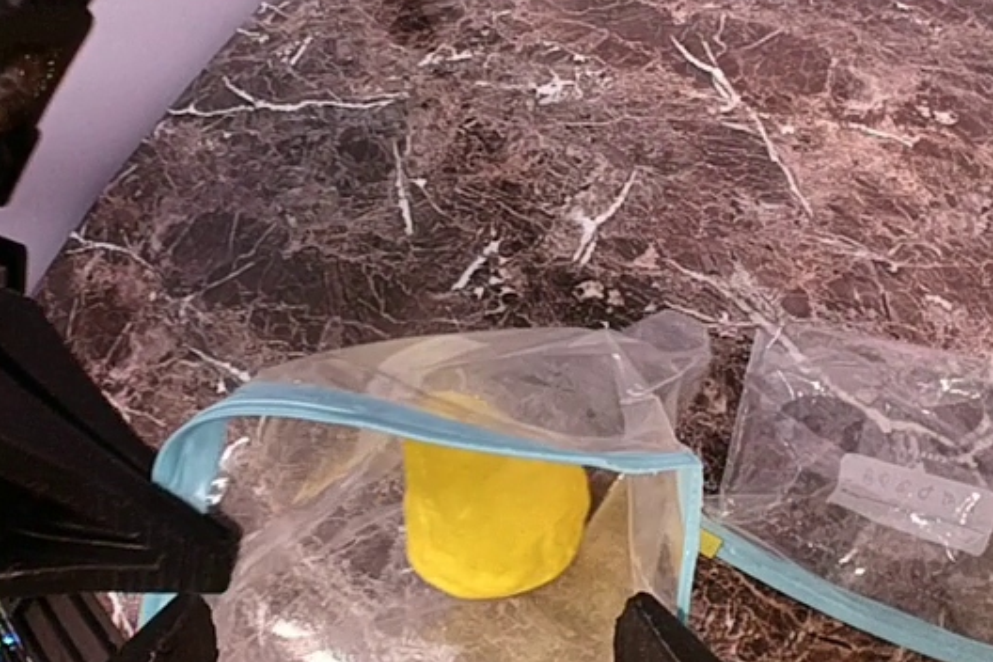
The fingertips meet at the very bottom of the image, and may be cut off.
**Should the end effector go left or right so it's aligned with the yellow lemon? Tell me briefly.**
Right, as far as I can tell.

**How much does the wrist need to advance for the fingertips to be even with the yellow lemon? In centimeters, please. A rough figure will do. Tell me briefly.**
Still 9 cm.

